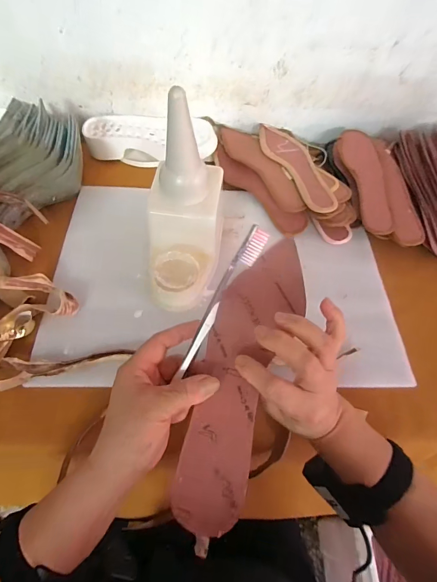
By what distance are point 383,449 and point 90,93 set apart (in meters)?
0.733

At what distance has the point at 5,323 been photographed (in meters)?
0.460

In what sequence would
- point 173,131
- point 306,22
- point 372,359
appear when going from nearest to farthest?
point 173,131
point 372,359
point 306,22

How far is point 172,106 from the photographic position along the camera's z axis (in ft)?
1.206

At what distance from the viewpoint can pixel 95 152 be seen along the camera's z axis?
2.185 feet

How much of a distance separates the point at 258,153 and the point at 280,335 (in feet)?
1.599

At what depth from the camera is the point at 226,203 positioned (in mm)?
603

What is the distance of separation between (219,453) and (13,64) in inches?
28.70

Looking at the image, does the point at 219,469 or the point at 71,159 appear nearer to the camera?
the point at 219,469

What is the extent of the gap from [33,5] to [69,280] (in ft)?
1.452

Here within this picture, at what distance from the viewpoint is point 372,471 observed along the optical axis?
0.296 meters

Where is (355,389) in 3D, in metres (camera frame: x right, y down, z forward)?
(0.185, 0.132, 0.456)

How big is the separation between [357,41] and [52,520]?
770mm

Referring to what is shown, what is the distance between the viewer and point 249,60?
601 mm

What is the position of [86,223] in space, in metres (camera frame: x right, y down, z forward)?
(-0.219, -0.111, 0.561)

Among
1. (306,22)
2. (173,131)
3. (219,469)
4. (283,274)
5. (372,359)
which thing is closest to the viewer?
(219,469)

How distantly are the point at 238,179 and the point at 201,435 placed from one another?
1.615ft

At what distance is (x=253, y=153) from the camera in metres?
0.645

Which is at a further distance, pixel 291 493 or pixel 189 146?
pixel 291 493

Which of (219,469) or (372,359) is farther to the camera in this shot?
(372,359)

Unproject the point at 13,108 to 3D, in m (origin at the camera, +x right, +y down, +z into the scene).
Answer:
(-0.375, -0.335, 0.621)

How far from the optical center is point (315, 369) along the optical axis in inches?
10.09

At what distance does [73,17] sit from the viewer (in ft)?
1.801
